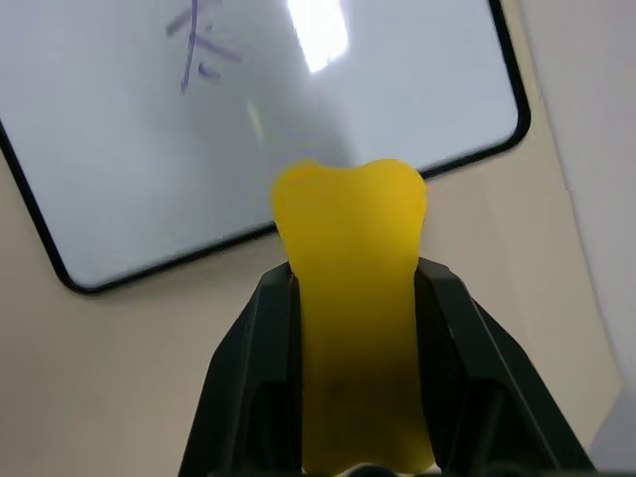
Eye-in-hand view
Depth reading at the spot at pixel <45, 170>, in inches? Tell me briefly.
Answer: 6.0 inches from the camera.
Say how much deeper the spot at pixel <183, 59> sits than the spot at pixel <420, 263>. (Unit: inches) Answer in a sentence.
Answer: It's 2.3 inches farther away.
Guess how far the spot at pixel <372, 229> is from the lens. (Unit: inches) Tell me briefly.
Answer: Somewhere near 3.4 inches.
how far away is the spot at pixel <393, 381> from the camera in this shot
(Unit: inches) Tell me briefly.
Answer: Estimated at 3.2 inches.
